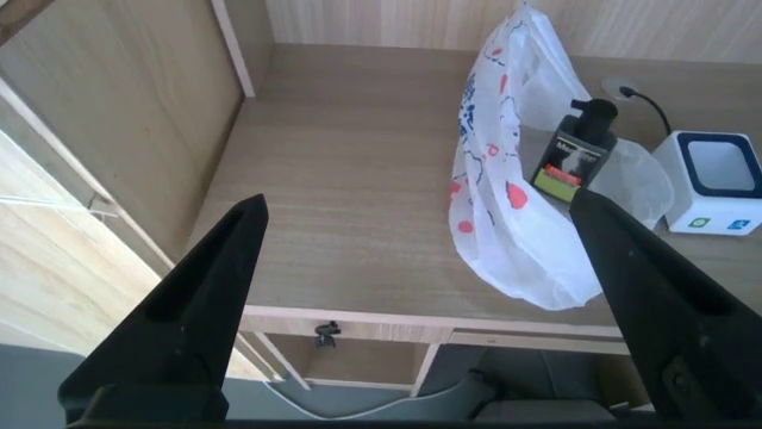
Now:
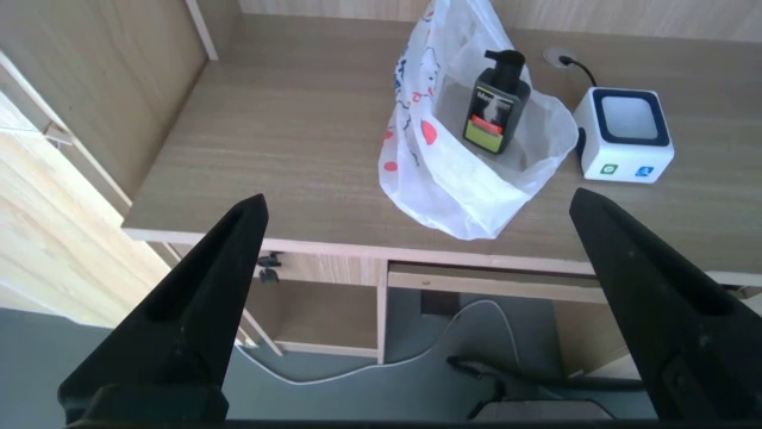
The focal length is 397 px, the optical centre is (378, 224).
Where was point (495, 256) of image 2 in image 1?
[584, 326]
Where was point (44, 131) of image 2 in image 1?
[89, 205]
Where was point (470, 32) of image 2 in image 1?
[533, 69]
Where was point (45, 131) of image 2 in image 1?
[90, 205]
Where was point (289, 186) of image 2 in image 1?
[349, 247]
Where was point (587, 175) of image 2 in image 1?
[673, 228]
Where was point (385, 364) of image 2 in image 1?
[417, 397]
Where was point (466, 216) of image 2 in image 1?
[553, 284]
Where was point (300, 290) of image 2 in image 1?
hidden
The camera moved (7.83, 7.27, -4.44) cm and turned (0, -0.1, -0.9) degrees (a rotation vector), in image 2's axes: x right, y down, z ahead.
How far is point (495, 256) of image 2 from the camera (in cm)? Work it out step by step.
Match in image 1: (584, 326)
Lens distortion: small
Corrected for the turn = (584, 326) rotated by (0, 0.1, 0.9) degrees = (583, 329)
Disparity in x = 583 - 495 = 88 px
Pixels from centre = 583 - 378 = 205 px
Depth = (focal length × move right - pixels from centre × move ahead) / disparity = (397 × 7.83 - 205 × (-4.44)) / 88 = (3108.51 - (-910.2)) / 88 = 4018.71 / 88 = 45.7 cm
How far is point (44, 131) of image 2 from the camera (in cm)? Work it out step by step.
Match in image 1: (89, 205)
Lens distortion: small
Corrected for the turn = (89, 205) rotated by (0, 0.1, 0.9) degrees = (90, 200)
Disparity in y = 200 - 131 = 69 px
Pixels from centre = 200 - 224 = -24 px
Depth = (focal length × move down - pixels from centre × move ahead) / disparity = (397 × 7.27 - (-24) × (-4.44)) / 69 = (2886.19 - 106.56) / 69 = 2779.63 / 69 = 40.3 cm
